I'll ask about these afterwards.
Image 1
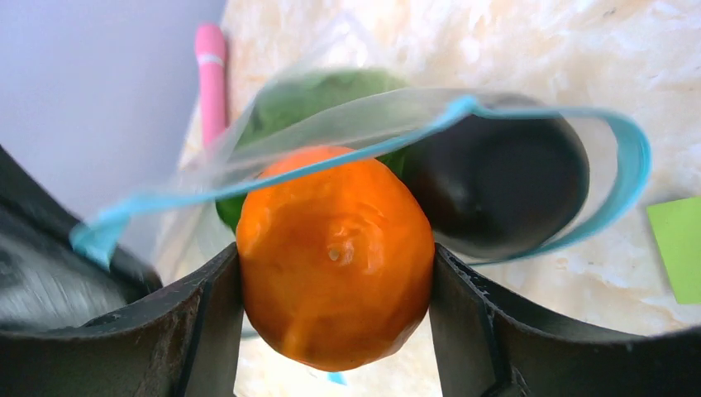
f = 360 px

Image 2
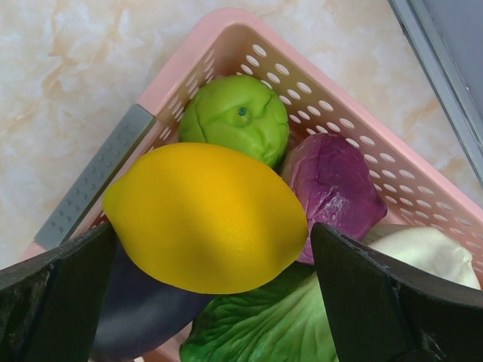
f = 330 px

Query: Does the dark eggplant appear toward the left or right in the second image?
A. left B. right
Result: A
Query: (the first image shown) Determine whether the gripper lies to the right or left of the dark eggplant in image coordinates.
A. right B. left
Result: B
